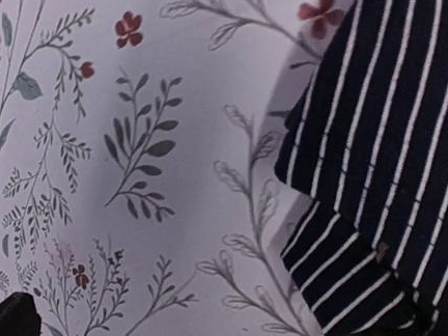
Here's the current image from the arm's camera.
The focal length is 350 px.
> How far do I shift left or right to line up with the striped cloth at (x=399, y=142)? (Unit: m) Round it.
right: 0.05 meters
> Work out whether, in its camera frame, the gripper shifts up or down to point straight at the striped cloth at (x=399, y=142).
up
